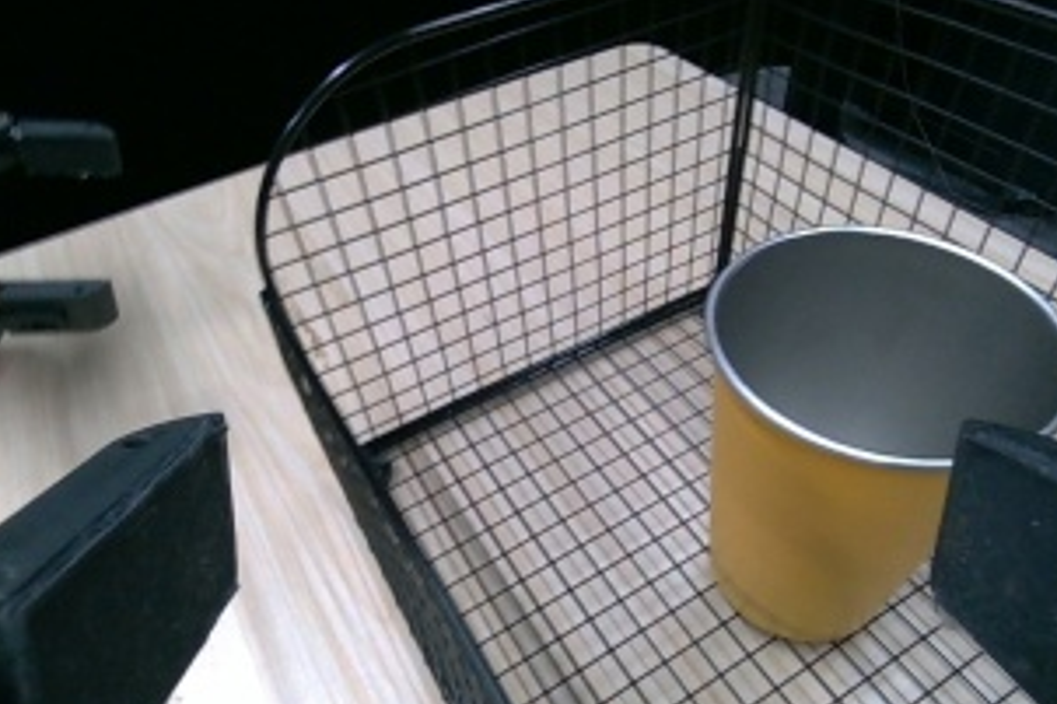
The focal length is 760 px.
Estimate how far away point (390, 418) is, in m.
0.34
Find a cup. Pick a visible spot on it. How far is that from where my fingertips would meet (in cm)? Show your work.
Where the fingertips would meet: at (566, 429), depth ≈ 11.2 cm
Cup: at (834, 492), depth ≈ 17.4 cm
Forward = object depth - fingertip depth = 17.4 - 11.2 = 6.2 cm
Right of the fingertips ≈ 6.6 cm
Down from the fingertips ≈ 1.8 cm
Straight-line distance = √(forward² + right² + down²) = √(6.2² + 6.6² + 1.8²) = 9.2 cm
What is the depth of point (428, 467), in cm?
31.9
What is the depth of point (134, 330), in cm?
40.2
